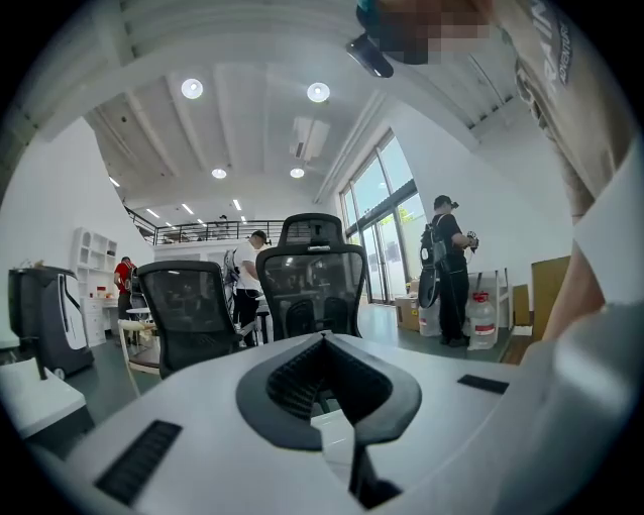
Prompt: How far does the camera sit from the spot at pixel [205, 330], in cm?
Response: 56.2 cm

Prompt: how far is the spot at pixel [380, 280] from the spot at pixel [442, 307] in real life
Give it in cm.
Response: 283.7 cm

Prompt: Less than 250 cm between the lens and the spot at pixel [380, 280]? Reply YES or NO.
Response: NO

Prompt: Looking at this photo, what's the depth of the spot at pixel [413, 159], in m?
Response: 2.354 m

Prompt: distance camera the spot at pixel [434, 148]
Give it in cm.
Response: 190.4 cm

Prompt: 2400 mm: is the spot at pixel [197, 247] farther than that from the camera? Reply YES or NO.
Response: YES

